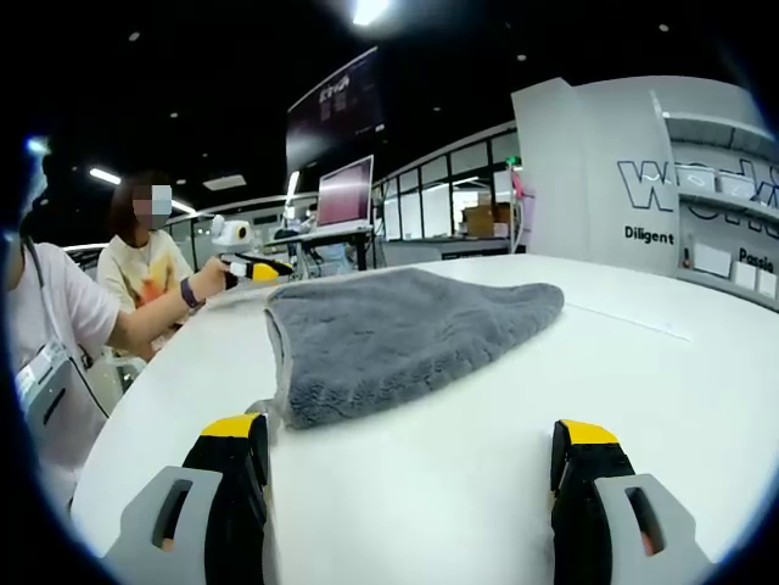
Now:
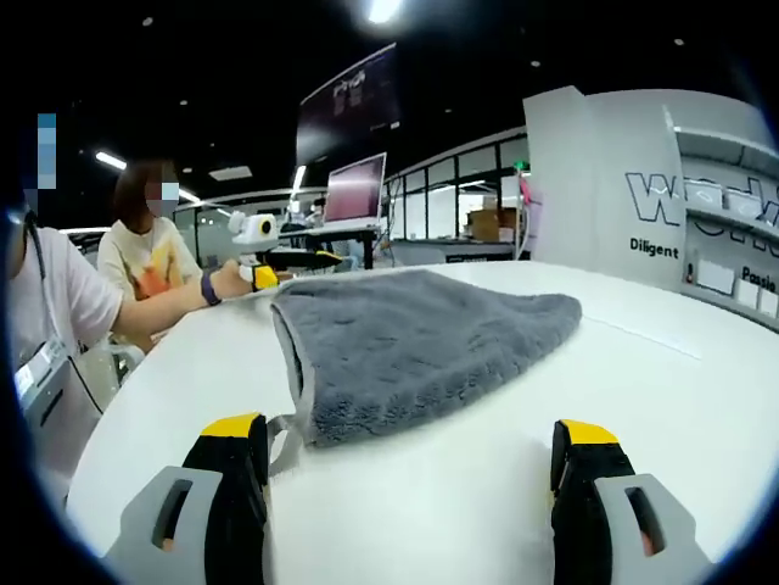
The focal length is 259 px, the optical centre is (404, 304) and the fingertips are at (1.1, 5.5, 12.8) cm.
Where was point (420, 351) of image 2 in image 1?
[394, 342]
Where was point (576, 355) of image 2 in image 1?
[557, 341]
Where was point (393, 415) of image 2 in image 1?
[359, 397]
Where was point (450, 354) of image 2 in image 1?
[422, 343]
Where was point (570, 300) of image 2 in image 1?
[552, 289]
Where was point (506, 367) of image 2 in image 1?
[476, 354]
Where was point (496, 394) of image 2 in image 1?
[465, 379]
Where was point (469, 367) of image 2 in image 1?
[438, 354]
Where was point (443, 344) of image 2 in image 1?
[416, 334]
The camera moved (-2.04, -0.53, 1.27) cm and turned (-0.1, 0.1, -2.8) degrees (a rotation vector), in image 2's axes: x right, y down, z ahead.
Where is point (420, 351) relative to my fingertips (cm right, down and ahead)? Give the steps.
In image 1: (394, 342)
Lens distortion: small
Corrected for the turn = (394, 342) rotated by (0.1, -0.1, 2.8) degrees = (392, 341)
Disparity in x = 392 - 420 = -28 px
Pixels from centre = 392 - 404 = -12 px
Depth = (focal length * move right - pixels from centre * move ahead) / disparity = (259 * (-2.04) - (-12) * 1.27) / (-28) = (-528.36 - (-15.24)) / (-28) = -513.12 / (-28) = 18.3 cm
Right of the camera = (x - centre x) * depth / focal length = (420 - 404) * 18.3 / 259 = 1.1 cm
Down from the camera = (y - centre y) * depth / focal length = (351 - 304) * 18.3 / 259 = 3.3 cm
Offset = (right, down, depth) - fingertips = (1.1, 3.3, 18.3) - (1.1, 5.5, 12.8) = (0.0, -2.2, 5.5) cm
Would the fingertips close on that exact spot? no
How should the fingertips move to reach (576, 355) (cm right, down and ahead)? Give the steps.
In image 1: (557, 341)
Lens distortion: too large to triangulate
Depth: about 20.2 cm
Right of the camera: about 16.2 cm
Down from the camera: about 4.8 cm
Offset = (right, down, depth) - fingertips = (16.2, 4.8, 20.2) - (1.1, 5.5, 12.8) = (15.1, -0.7, 7.4) cm
Would the fingertips close on that exact spot? no
